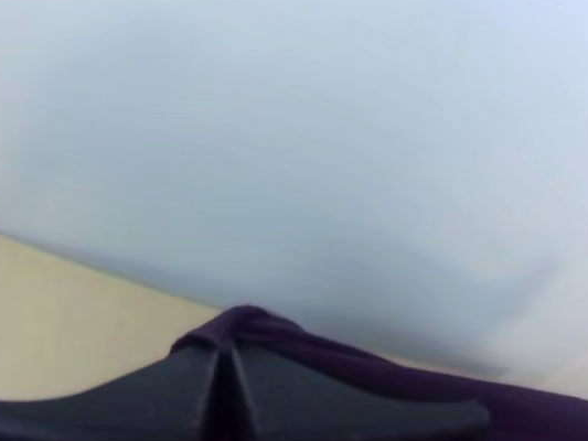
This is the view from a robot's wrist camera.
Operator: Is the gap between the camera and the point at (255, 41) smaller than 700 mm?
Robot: Yes.
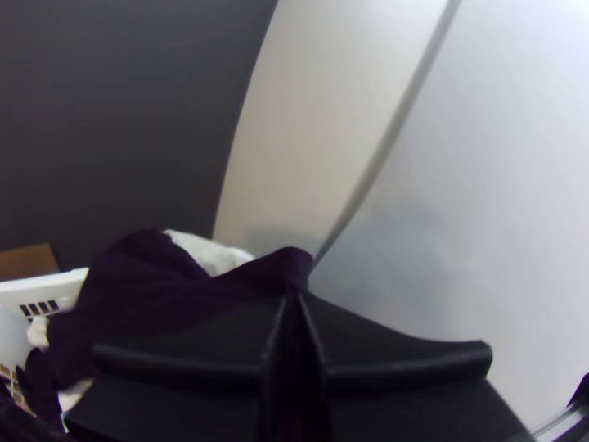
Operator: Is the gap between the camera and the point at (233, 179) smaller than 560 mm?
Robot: No.
